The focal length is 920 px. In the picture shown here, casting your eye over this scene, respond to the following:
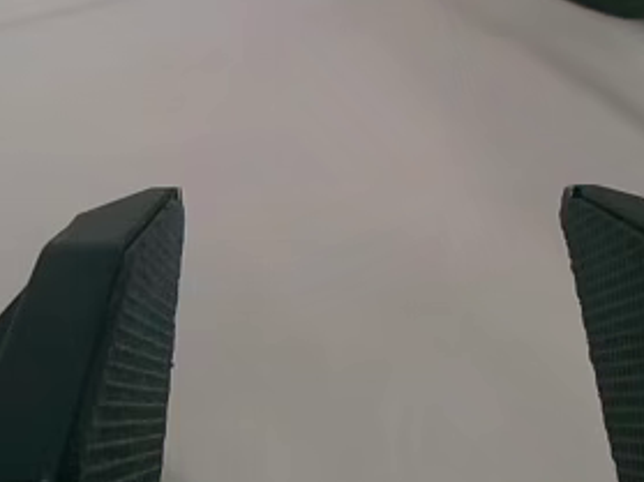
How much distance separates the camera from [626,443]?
0.090 m

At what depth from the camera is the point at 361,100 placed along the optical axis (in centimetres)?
23.8

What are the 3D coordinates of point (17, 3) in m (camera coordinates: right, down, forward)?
(-0.082, -0.064, 0.237)

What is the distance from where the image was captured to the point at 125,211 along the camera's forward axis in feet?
0.301

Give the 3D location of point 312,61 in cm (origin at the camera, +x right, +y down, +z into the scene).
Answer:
(-0.3, -5.0, 24.8)

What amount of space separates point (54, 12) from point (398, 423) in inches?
5.76

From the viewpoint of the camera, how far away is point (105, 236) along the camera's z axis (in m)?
0.081

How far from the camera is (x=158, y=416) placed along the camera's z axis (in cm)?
8.7

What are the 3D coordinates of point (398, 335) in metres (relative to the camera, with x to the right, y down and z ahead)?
(0.014, 0.018, 0.177)

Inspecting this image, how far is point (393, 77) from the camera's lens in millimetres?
251

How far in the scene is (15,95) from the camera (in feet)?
0.682

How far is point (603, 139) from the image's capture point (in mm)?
250

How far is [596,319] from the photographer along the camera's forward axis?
98 mm

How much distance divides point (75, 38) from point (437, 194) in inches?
3.99

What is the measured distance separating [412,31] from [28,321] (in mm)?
219
